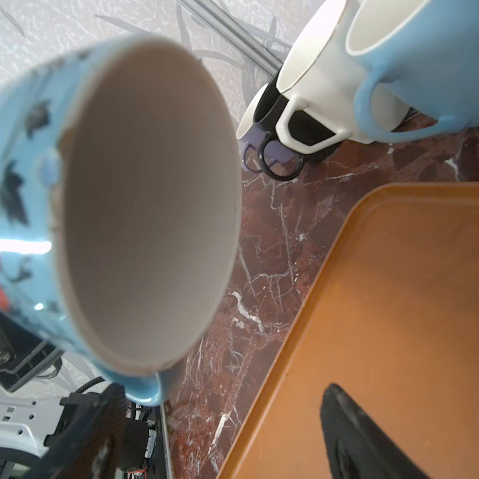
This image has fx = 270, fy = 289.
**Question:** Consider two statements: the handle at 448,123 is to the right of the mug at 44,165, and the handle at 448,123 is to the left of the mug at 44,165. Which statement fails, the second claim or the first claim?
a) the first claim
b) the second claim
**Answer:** b

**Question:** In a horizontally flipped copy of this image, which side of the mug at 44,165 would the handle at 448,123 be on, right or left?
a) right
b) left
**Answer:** b

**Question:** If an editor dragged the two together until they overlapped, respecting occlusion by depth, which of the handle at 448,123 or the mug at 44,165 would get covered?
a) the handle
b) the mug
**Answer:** a

